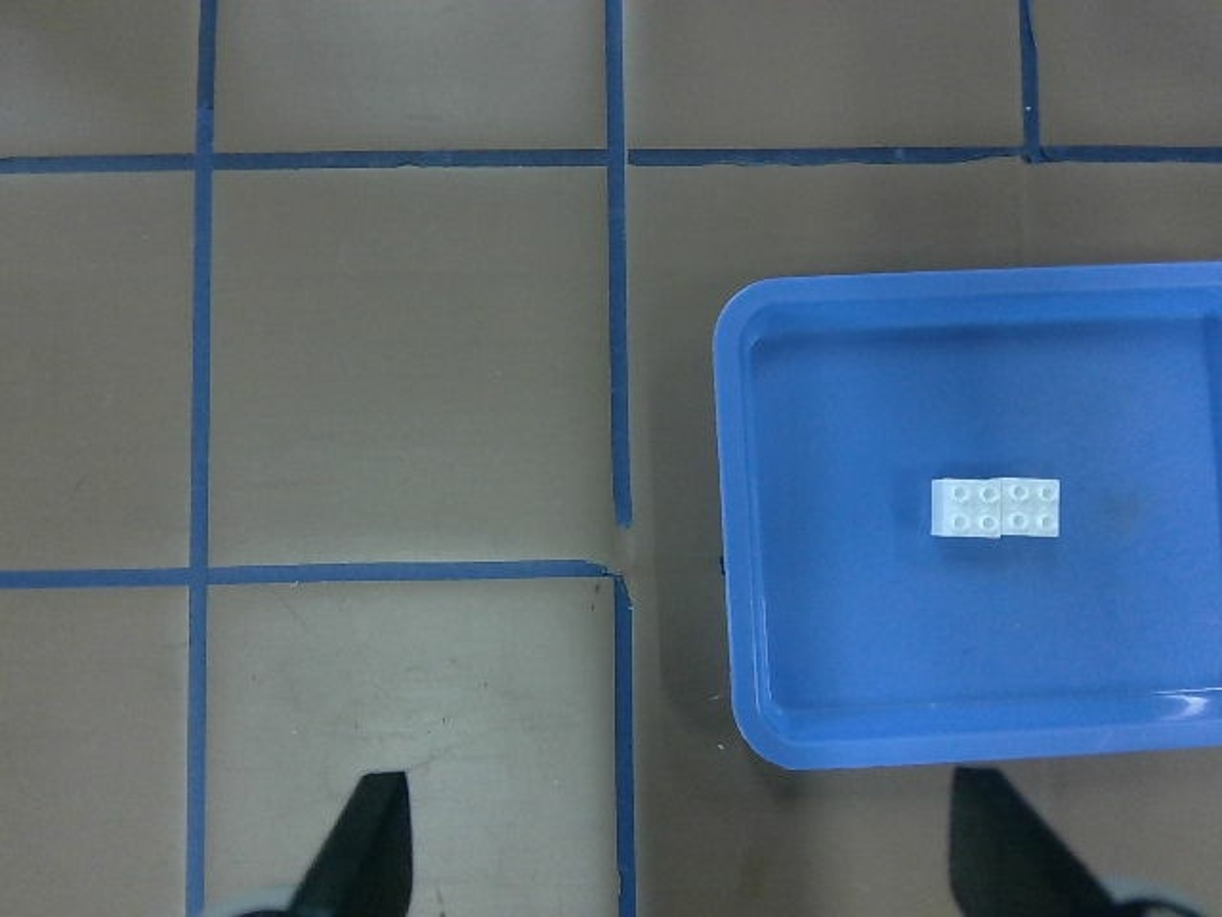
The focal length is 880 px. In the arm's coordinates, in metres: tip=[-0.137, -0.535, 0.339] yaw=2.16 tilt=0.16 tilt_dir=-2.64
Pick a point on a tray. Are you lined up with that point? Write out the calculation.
Tray: at (892, 644)
Where the gripper would land: (631, 596)
Error right in the picture ≈ 0.149 m
Error up in the picture ≈ -0.030 m
Picture right, in the arm's axes = (cos(yaw), sin(yaw)) = (cos(2.16), sin(2.16)) = (-0.556, 0.831)
Picture up, in the arm's axes = (-sin(yaw), cos(yaw)) = (-0.831, -0.556)
Move = error right · picture right + error up · picture up = 0.149 · (-0.556, 0.831) + (-0.030) · (-0.831, -0.556) = (-0.058, 0.140) m
Goal = tip + move = (-0.137, -0.535) + (-0.058, 0.140) = (-0.195, -0.395) m
Length of the move = √((-0.058)² + 0.140²) = 0.152 m
Lined up (within 0.02 m)? 0.152 ≥ 0.02, so no
